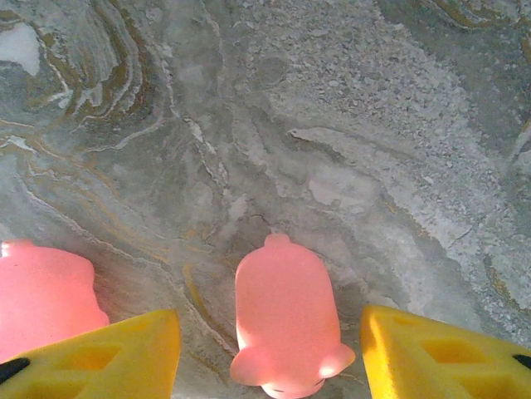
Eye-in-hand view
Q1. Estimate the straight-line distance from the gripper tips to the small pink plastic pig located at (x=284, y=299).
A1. ~0.5 inches

